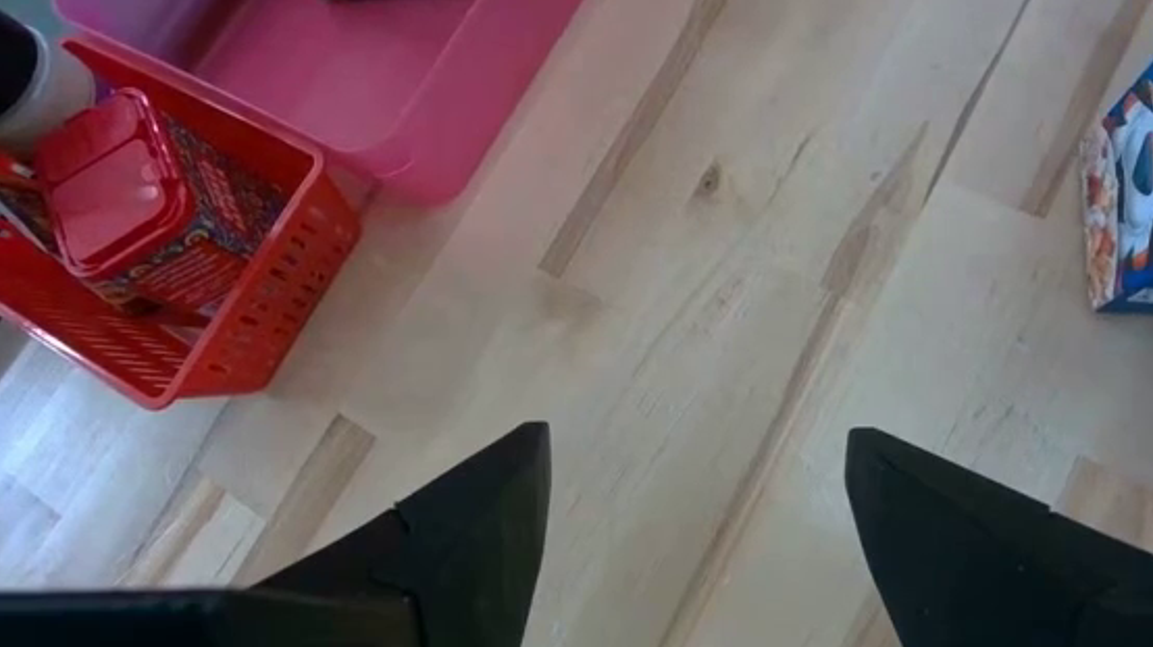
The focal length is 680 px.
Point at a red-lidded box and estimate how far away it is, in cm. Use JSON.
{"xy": [163, 213], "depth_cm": 22.7}
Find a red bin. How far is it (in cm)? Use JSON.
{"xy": [159, 352], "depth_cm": 28.1}
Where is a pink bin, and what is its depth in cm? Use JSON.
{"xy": [394, 75], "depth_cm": 32.9}
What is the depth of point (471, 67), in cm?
26.5
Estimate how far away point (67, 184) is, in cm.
23.5
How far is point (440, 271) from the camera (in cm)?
29.9
